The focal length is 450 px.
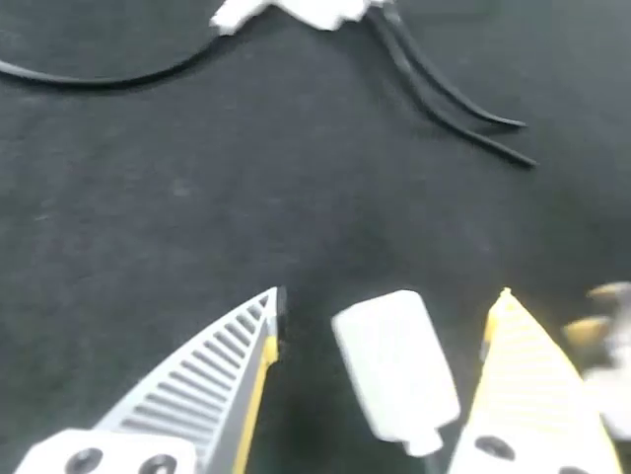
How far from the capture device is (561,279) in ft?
0.802

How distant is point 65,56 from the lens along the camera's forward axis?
0.626 feet

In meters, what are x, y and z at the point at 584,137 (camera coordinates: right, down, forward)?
(0.188, -0.065, 0.302)

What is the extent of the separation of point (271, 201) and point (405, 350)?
8.4 centimetres

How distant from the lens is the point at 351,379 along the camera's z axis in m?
0.181

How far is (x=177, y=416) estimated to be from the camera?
87 millimetres

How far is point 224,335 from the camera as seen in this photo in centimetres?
11.1

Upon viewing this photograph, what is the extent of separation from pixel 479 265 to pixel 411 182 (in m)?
0.054

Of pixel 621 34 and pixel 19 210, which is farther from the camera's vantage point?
pixel 621 34

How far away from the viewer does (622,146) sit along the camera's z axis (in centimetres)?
31.4

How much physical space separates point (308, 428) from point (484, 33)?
28.0 centimetres

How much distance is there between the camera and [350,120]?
0.770 feet

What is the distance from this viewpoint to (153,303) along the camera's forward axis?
0.165 m

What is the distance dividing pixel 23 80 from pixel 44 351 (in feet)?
0.358

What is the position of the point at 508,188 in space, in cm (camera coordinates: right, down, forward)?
(11.7, -2.6, 25.7)

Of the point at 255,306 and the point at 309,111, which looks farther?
the point at 309,111

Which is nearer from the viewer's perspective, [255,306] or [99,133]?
[255,306]

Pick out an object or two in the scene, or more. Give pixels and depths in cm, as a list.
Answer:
- black table [197, 197]: 18.8 cm
